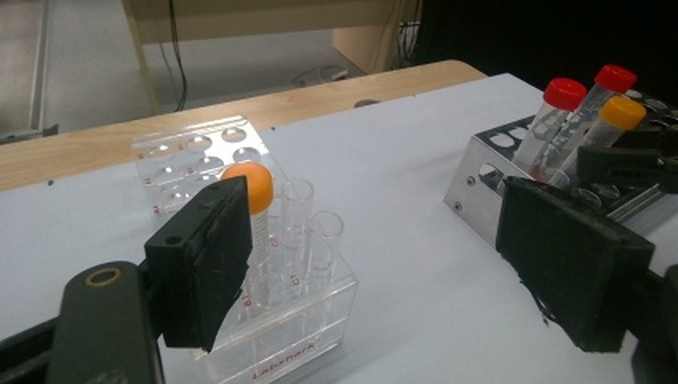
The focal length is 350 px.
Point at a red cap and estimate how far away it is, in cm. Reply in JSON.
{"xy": [566, 92], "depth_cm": 20.6}
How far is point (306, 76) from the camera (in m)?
1.977
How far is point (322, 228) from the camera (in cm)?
14.8
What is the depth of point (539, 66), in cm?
104.1
